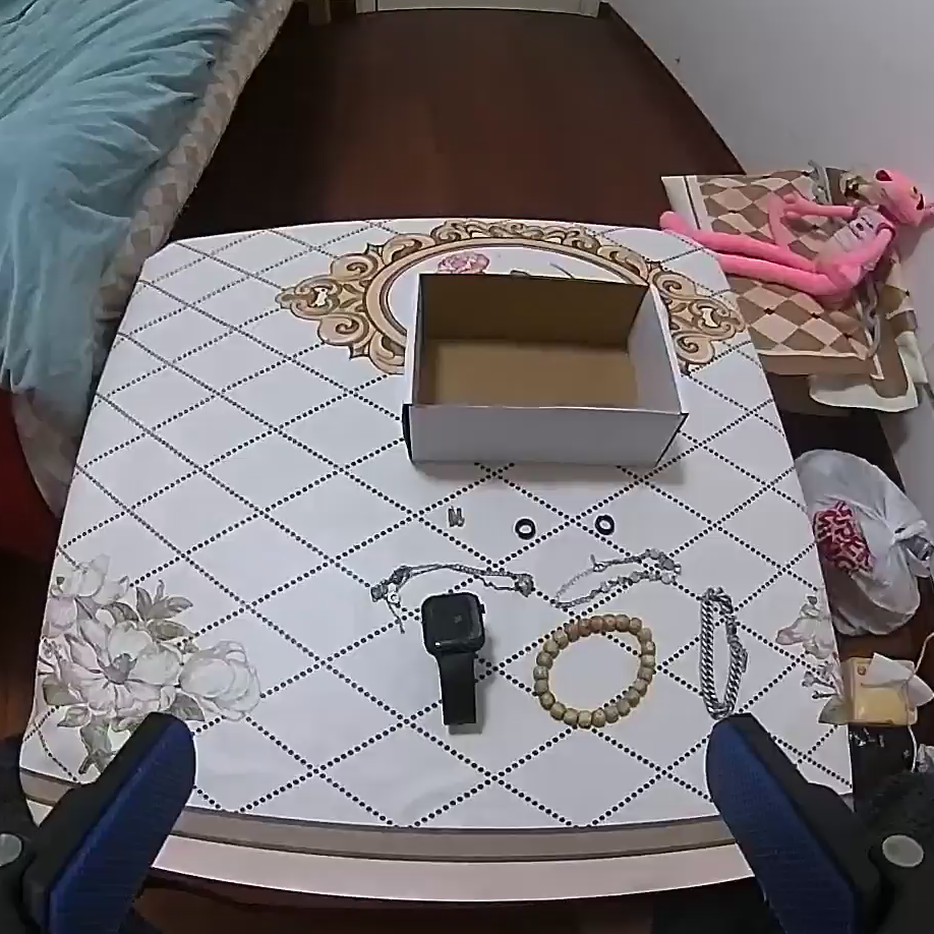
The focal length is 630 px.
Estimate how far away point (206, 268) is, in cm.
51.6
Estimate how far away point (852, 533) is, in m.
0.701
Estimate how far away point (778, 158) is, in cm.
103.8
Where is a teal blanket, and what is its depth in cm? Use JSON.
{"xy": [54, 71], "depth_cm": 51.8}
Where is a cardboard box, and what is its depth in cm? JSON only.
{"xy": [523, 369], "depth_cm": 46.5}
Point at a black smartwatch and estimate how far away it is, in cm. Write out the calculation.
Location: (450, 618)
Opposite edges: (451, 593), (457, 724)
Apparent size = √((457 - 451)² + (724 - 593)²) = 131 px
True size ≈ 7.5 cm
Distance from the camera = focal length · true size / apparent size = 630 · 7.5 / 131 = 36.1 cm
